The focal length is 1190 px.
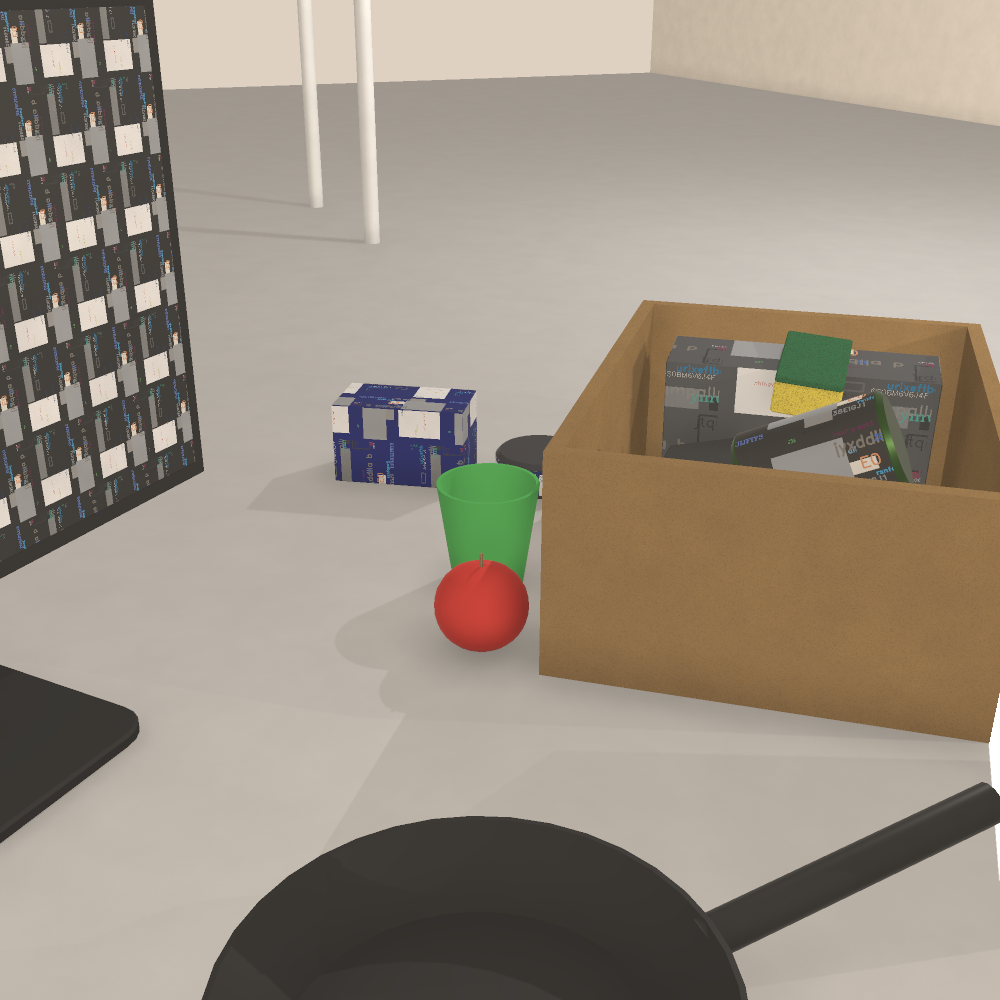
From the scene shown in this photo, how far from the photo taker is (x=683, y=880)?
0.653 meters

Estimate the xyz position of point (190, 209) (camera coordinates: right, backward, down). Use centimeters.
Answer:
(-63.5, -243.9, -59.6)

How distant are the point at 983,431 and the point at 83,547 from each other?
2.413 feet

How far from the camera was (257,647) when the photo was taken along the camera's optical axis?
875 mm

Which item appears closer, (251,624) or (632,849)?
(632,849)

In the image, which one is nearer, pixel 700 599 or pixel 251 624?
pixel 700 599

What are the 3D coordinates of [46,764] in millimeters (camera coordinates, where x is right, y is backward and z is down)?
(-279, -731, 163)

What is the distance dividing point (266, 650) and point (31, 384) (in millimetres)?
256

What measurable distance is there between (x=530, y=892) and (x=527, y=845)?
0.024m

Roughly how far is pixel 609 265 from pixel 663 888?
59.96 inches

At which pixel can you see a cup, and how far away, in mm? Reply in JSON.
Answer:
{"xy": [488, 521], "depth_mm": 910}

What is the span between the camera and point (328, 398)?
4.521ft

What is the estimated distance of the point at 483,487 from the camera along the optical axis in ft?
3.211

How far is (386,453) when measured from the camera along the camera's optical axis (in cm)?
113.7

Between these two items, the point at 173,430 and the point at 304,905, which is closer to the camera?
the point at 304,905

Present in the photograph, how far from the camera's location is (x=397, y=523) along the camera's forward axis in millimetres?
1070

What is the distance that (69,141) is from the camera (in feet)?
2.392

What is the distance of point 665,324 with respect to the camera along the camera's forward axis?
1115mm
